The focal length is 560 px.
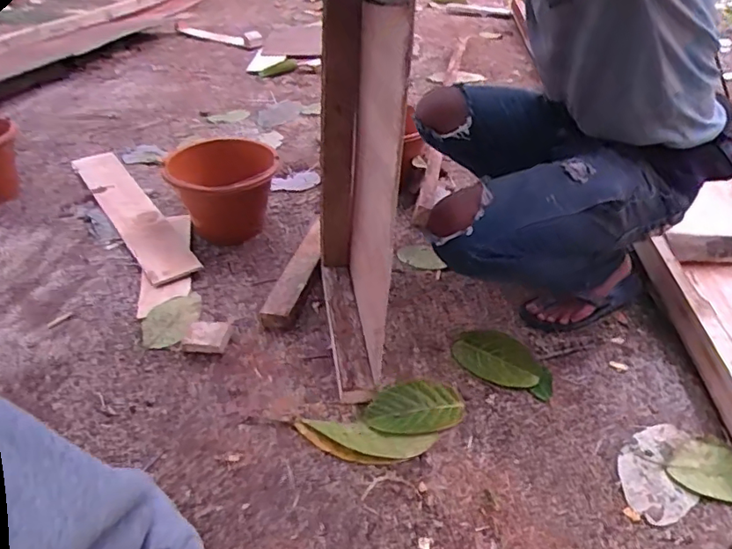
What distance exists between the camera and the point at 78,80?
7.598 ft

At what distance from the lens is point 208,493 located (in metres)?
0.780

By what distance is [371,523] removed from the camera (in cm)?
73.7

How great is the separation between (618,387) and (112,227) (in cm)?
117.6

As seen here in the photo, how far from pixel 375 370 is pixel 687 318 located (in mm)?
559

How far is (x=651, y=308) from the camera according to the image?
1.050 m

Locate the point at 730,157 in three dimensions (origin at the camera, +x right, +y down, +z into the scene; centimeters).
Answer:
(62.0, -20.0, 95.2)

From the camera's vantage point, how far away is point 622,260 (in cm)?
103.4

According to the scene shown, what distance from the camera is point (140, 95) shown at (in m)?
2.264

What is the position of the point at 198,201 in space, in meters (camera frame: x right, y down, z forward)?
(-0.376, -0.163, 1.256)

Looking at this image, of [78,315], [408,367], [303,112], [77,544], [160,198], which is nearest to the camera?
[77,544]

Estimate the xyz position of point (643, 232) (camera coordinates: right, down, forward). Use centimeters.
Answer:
(48.2, -7.3, 97.2)

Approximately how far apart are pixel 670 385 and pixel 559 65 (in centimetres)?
57.8

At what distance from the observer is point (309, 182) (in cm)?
155.6

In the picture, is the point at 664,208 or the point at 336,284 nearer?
the point at 664,208

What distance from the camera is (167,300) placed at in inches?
43.82

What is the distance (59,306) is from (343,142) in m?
0.647

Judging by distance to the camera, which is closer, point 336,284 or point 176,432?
point 176,432

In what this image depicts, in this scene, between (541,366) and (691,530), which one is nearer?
(691,530)

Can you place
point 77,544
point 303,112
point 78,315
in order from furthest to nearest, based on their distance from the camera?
1. point 303,112
2. point 78,315
3. point 77,544

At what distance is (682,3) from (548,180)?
0.953ft

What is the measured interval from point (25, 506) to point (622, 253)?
0.991 meters

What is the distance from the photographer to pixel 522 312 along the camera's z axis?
3.509 feet
